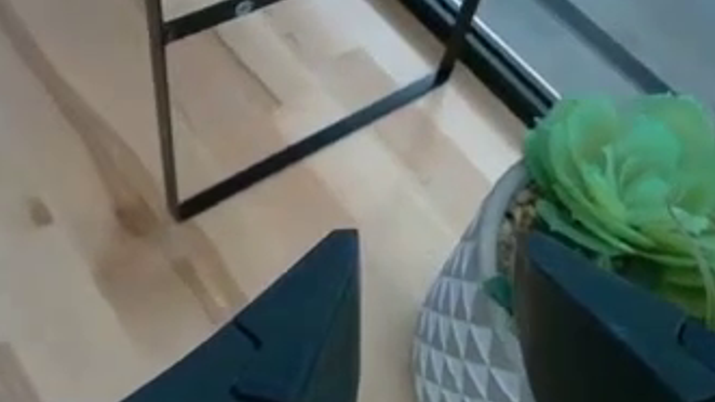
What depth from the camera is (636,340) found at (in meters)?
0.072

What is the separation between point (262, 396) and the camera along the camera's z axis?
61 millimetres

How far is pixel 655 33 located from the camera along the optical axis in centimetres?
192.8

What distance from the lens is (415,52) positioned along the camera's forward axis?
1.591 ft

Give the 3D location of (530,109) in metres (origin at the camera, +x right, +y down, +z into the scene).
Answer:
(0.116, -0.062, 0.464)

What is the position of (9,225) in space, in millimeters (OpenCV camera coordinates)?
(-178, 12, 370)

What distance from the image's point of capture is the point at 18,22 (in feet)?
1.441

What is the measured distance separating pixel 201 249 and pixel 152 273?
28 mm

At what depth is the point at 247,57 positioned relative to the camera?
456 millimetres

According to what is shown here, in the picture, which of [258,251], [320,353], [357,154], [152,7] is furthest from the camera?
[357,154]

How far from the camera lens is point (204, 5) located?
0.279 metres

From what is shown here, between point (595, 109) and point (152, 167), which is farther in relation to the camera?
point (152, 167)

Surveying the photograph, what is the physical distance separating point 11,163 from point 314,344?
0.369 m

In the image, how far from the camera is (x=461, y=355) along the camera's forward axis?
0.953ft

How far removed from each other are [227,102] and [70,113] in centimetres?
9.0

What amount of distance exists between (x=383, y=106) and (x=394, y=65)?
0.126ft

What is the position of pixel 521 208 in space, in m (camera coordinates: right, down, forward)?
(0.065, 0.003, 0.278)

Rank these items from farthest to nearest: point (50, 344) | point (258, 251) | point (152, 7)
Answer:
point (258, 251), point (50, 344), point (152, 7)

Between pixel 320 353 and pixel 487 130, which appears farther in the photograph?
pixel 487 130

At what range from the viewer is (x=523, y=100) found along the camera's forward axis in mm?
466

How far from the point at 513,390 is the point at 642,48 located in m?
1.848

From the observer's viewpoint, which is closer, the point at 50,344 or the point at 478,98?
the point at 50,344

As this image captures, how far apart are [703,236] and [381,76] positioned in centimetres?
27.1
